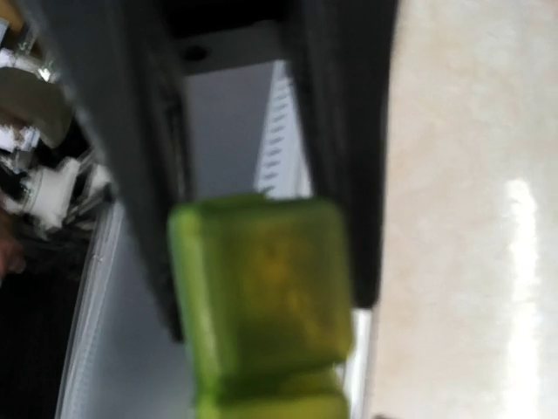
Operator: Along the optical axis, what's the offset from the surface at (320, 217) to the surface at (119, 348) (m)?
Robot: ~0.448 metres
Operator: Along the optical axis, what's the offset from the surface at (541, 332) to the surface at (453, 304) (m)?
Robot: ~0.037 metres
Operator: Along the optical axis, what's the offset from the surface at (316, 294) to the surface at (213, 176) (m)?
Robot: ~0.384 metres
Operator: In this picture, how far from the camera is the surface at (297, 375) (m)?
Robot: ~0.062 metres
